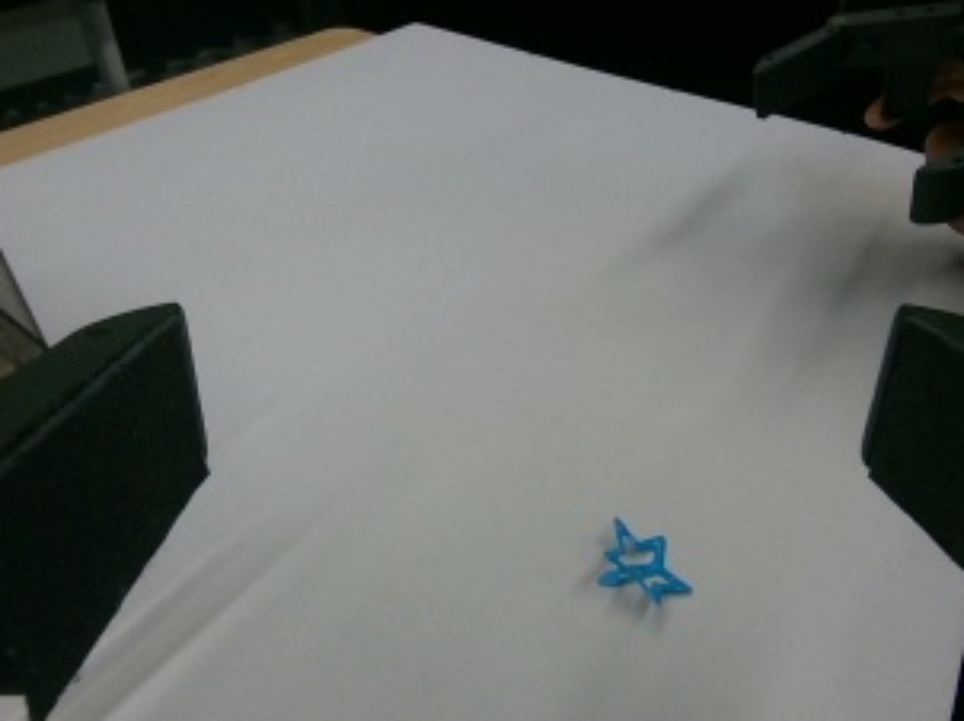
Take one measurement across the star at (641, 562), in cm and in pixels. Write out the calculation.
Actual size ≈ 2.4 cm
Edge pixels: (607, 550), (679, 576)
Size in pixels = √((679 - 607)² + (576 - 550)²) = 77 px
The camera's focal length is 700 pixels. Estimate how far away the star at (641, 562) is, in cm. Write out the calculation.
Distance from the camera = focal length × actual size / size in pixels = 700 × 2.4 / 77 = 21.8 cm
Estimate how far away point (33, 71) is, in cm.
163.2
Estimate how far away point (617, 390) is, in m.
0.283
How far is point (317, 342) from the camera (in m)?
0.300
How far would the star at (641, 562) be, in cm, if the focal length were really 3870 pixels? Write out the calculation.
Distance from the camera = focal length × actual size / size in pixels = 3870 × 2.4 / 77 = 120.6 cm
